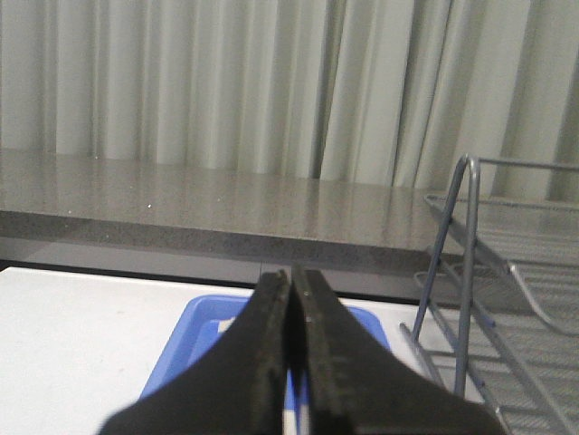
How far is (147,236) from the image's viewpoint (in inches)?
28.78

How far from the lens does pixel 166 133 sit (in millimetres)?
1287

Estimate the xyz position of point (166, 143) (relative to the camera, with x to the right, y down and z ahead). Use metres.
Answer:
(-0.359, -0.156, 1.294)

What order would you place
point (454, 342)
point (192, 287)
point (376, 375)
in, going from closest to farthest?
1. point (376, 375)
2. point (454, 342)
3. point (192, 287)

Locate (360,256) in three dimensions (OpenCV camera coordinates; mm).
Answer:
(116, 96, 730)

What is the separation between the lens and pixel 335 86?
1.251 m

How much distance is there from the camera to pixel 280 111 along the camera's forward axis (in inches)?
50.48

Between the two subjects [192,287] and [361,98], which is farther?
[361,98]

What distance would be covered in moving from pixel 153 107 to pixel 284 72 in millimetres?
390

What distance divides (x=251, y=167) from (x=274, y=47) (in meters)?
0.340

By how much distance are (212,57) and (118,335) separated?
86.7cm

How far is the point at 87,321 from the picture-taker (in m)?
0.598

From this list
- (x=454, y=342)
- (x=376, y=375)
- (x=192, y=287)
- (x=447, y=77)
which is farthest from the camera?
(x=447, y=77)

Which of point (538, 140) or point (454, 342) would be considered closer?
point (454, 342)

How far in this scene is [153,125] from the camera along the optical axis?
1.292m

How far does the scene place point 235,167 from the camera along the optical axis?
133.6cm

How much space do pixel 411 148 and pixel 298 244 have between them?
681 millimetres

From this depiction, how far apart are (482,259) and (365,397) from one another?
0.417m

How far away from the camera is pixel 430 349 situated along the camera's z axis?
1.958 feet

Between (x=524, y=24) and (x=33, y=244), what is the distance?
49.85 inches

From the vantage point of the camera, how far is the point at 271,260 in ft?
2.424

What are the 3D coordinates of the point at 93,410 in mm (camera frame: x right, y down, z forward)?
(-192, 208, 437)

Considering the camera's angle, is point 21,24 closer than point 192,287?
No
